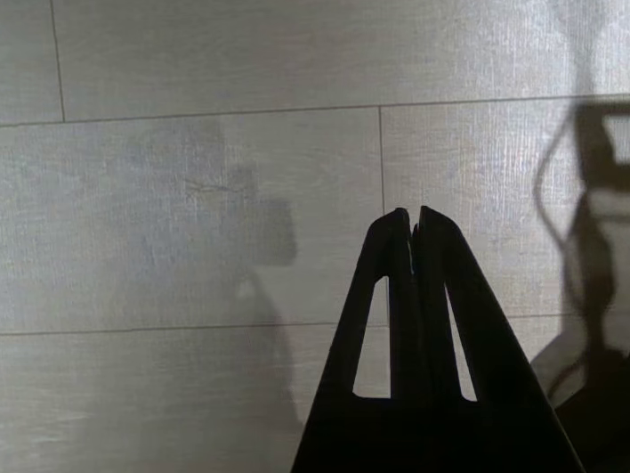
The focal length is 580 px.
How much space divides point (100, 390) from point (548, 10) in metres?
0.55

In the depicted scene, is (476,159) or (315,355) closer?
(476,159)

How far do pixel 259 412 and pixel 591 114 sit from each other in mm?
415

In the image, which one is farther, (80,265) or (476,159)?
(80,265)

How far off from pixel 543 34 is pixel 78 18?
1.353 feet

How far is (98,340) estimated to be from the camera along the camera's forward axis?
1.900ft

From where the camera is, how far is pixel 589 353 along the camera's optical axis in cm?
52.2

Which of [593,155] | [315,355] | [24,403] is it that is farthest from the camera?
[24,403]

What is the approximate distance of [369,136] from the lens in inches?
20.55

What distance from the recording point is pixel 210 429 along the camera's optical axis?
57.7cm

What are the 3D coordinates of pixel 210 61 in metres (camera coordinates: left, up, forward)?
(0.092, 0.156, 0.531)

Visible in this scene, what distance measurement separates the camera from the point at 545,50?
1.619 ft

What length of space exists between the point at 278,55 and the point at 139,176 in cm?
17.0

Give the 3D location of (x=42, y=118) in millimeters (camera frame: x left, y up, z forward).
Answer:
(250, 108, 557)

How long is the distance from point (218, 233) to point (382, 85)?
202mm

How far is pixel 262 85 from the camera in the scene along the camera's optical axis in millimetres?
528

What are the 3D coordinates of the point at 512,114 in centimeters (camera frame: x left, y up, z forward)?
(-17.6, 10.8, 50.4)

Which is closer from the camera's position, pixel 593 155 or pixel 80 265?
pixel 593 155

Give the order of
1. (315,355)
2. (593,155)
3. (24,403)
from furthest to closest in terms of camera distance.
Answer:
(24,403) → (315,355) → (593,155)

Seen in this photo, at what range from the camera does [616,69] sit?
0.49 m

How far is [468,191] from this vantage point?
517mm

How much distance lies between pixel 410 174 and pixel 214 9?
0.23m

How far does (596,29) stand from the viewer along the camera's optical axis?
48.6 cm
